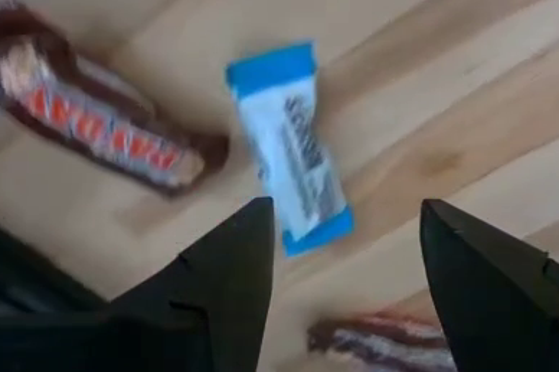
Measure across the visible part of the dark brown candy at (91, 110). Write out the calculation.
Real span ≈ 3.1 cm
Endpoints: (67, 148), (115, 74)
Span in pixels = √((115 − 67)² + (148 − 74)²) = 88 px
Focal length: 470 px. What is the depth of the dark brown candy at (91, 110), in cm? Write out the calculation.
Distance = focal length × real span ÷ span in pixels = 470 × 3.1 ÷ 88 = 16.6 cm
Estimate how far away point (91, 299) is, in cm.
23.6
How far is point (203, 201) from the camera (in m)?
0.211
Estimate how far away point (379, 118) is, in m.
0.192
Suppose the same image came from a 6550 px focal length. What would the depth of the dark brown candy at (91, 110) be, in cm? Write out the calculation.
Distance = focal length × real span ÷ span in pixels = 6550 × 3.1 ÷ 88 = 230.7 cm
